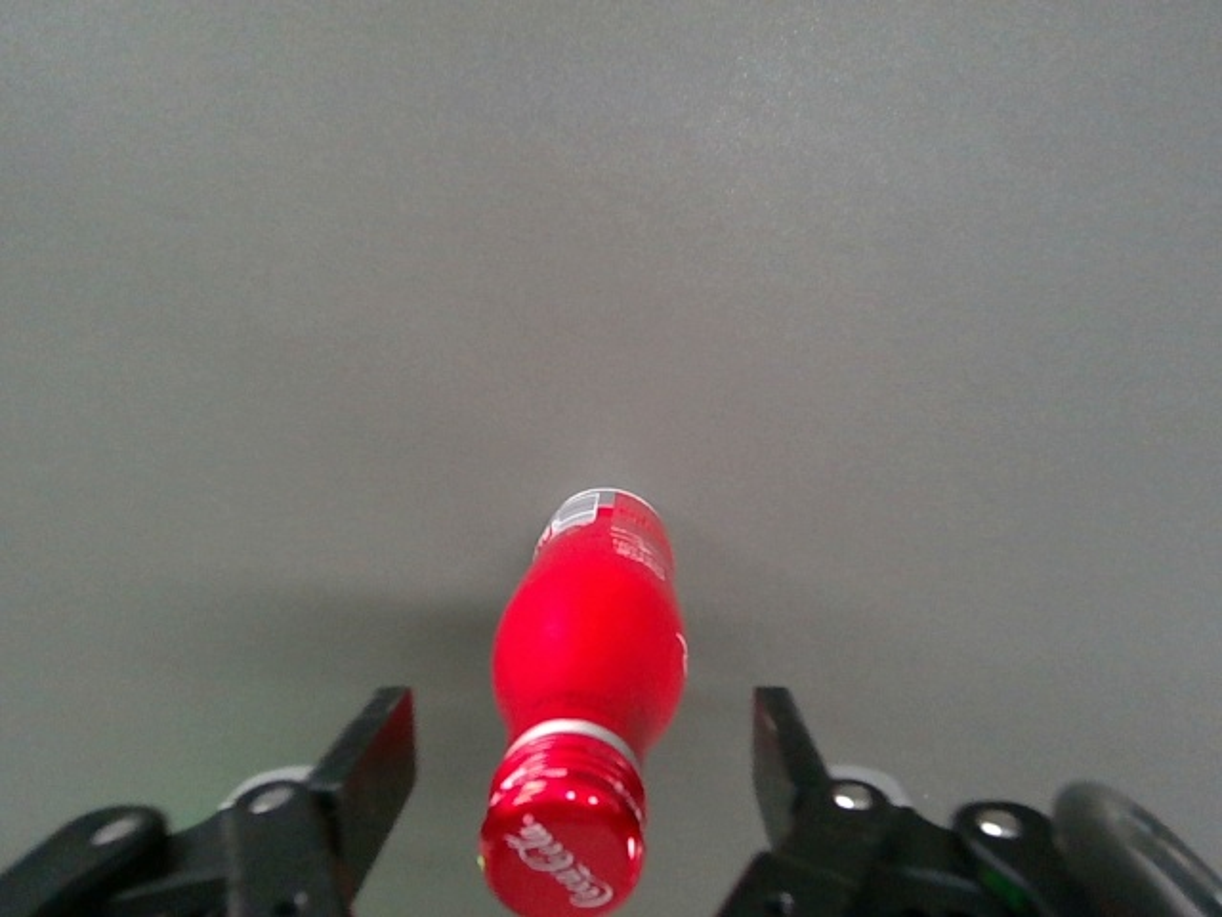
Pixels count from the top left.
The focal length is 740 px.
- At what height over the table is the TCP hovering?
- Roughly 15.3 centimeters
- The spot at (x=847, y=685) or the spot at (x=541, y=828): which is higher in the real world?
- The spot at (x=541, y=828)
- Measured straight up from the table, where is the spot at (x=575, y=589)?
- Roughly 12.2 centimeters
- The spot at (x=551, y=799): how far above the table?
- Roughly 18.6 centimeters
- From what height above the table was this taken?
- Roughly 29.9 centimeters
